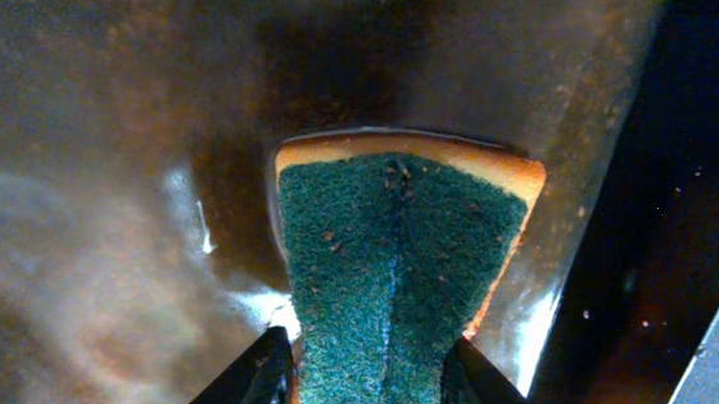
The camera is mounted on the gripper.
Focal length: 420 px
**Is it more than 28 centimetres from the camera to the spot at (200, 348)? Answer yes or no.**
No

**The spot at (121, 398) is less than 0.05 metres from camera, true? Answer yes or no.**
No

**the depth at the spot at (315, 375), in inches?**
That's 3.4 inches.

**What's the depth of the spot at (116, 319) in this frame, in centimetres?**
Roughly 11.4 centimetres.

